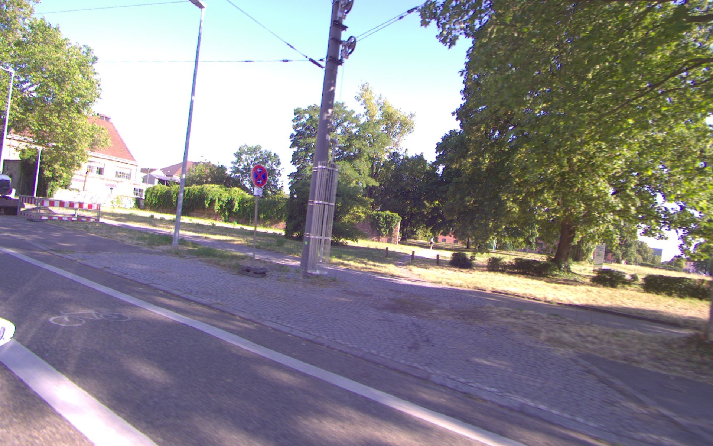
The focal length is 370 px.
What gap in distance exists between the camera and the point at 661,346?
6.19 meters

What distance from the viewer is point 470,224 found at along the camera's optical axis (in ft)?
52.9

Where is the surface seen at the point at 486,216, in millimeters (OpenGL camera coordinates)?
(5236, 626, -14934)

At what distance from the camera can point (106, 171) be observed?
210ft

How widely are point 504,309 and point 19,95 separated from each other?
37.9m

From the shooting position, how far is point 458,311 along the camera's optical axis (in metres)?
8.18

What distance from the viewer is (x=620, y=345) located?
6.26m

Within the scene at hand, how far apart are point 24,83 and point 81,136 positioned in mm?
5220

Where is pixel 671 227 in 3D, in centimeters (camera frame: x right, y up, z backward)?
(1405, 24, -1641)

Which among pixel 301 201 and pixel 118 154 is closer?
pixel 301 201

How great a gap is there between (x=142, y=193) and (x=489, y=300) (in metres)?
68.9

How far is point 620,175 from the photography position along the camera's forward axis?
13.0 metres

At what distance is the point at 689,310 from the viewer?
10.7 metres

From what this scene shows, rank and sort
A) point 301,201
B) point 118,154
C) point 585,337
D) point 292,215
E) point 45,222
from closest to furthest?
1. point 585,337
2. point 45,222
3. point 301,201
4. point 292,215
5. point 118,154

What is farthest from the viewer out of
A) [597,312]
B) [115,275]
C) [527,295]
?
[527,295]

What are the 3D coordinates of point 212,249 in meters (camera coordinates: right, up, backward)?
(-5.55, -0.60, -13.95)

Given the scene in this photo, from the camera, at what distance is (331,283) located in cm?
1011

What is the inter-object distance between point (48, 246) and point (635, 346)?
48.9 ft

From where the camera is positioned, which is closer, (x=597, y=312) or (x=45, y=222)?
(x=597, y=312)

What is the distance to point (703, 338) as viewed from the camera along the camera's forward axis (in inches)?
237

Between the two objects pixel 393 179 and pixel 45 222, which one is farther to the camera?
pixel 393 179

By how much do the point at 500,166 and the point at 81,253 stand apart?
15634mm

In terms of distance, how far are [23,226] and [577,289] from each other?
70.1 feet
